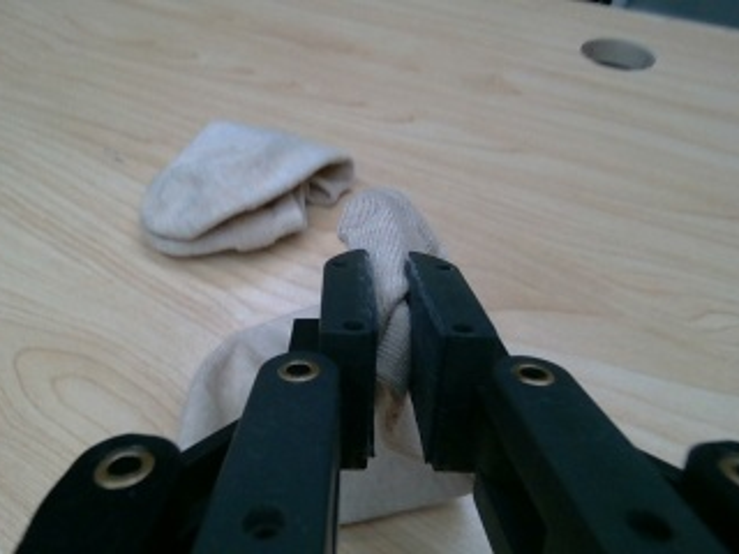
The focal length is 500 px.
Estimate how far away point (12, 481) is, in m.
0.159
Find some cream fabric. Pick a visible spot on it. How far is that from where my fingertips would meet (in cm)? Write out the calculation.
Where the fingertips would meet: at (385, 306), depth: about 11.2 cm
Cream fabric: at (225, 201), depth: about 20.8 cm
Forward = object depth - fingertip depth = 20.8 - 11.2 = 9.6 cm
Right of the fingertips: about -5.9 cm
Down from the fingertips: about -3.7 cm
Distance = sqrt(forward^2 + right^2 + down^2) = sqrt(9.6^2 + (-5.9)^2 + (-3.7)^2) = 11.9 cm
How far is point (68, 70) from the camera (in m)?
0.340
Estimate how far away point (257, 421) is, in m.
0.061
